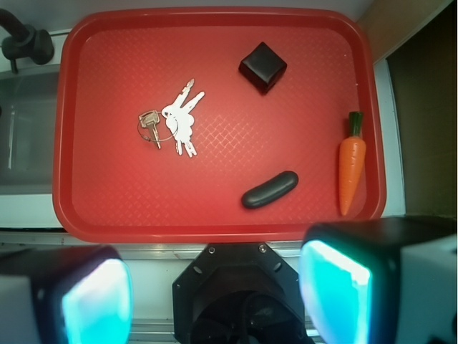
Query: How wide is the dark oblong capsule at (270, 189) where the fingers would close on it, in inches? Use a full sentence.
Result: The breadth of the dark oblong capsule at (270, 189) is about 1.0 in.
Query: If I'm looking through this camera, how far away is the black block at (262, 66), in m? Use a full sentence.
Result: The camera is separated from the black block at (262, 66) by 0.294 m.
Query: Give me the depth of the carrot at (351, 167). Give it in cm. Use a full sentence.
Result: The carrot at (351, 167) appears at a camera distance of 29.0 cm.
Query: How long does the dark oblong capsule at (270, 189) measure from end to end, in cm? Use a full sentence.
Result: Lengthwise, the dark oblong capsule at (270, 189) comes in at around 7.6 cm.
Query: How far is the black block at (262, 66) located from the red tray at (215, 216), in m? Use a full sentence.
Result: The direct distance between the black block at (262, 66) and the red tray at (215, 216) works out to 0.198 m.
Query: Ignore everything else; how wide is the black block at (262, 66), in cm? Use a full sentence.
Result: Edge to edge, the black block at (262, 66) spans 4.7 cm.
